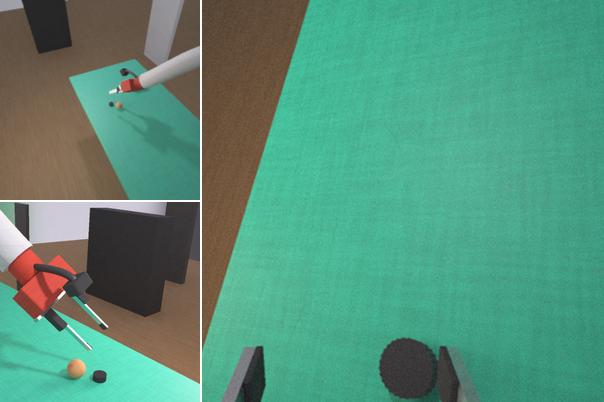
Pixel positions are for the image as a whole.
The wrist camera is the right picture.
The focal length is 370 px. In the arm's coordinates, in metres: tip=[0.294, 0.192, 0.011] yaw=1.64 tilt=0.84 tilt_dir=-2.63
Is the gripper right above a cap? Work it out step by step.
Cap: pixel (408, 368)
Spot straight below the gripper: (427, 373)
Gap right in the image ≈ -0.010 m
Gap up in the image ≈ 0.003 m
Image right, in the arm's axes = (cos(yaw), sin(yaw)) = (cos(1.64), sin(1.64)) = (-0.069, 0.998)
Image up, in the arm's axes = (-sin(yaw), cos(yaw)) = (-0.998, -0.069)
Move = gap right * image right + gap up * image up = -0.010 * (-0.069, 0.998) + 0.003 * (-0.998, -0.069) = (-0.002, -0.010) m
Goal = tip + move = (0.294, 0.192) + (-0.002, -0.010) = (0.292, 0.182) m
Length of the move = sqrt((-0.002)^2 + (-0.010)^2) = 0.010 m
Lined up (within 0.02 m)? 0.010 < 0.02, so yes
